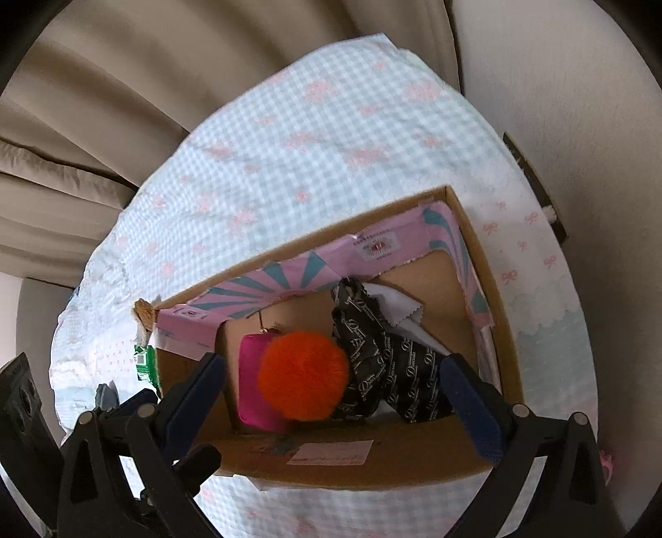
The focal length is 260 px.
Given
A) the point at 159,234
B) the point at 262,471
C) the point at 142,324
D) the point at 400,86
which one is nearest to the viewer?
the point at 262,471

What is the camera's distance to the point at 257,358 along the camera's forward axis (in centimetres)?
21.5

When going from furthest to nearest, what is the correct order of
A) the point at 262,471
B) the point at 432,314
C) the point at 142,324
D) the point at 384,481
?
the point at 142,324 → the point at 432,314 → the point at 262,471 → the point at 384,481

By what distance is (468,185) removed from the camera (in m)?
0.21

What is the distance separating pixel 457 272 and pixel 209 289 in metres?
0.20

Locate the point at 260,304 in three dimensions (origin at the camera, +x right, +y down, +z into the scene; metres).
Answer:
(-0.071, 0.024, 0.250)

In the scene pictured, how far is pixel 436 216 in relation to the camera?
0.474 feet

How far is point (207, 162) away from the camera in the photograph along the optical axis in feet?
1.17

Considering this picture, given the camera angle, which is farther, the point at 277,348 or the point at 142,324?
the point at 142,324

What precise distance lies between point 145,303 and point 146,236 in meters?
0.18

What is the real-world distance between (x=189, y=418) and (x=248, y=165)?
341 millimetres

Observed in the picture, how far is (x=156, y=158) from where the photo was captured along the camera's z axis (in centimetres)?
52.3

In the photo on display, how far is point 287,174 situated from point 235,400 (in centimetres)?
28.1

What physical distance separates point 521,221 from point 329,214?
7.75 inches

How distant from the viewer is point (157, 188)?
15.95 inches

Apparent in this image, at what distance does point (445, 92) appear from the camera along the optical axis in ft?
0.76

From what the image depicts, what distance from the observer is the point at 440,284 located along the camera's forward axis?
7.62 inches

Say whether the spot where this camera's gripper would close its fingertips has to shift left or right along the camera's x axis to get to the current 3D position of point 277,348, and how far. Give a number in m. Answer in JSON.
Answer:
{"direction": "left", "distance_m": 0.041}

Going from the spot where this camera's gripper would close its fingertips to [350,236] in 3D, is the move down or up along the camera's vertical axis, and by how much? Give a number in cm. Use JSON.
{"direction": "up", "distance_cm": 6.3}

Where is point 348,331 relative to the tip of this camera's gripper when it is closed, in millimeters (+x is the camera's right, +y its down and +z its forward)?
(11, 1, 57)

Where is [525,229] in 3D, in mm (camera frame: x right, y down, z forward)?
(180, -47, 182)

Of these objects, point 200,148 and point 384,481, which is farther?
point 200,148

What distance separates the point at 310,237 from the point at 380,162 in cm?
14.8

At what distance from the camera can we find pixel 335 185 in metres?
0.27

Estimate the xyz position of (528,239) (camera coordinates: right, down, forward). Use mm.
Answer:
(180, -38, 180)

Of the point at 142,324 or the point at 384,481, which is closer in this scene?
the point at 384,481

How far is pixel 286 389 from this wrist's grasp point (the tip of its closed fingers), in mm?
65
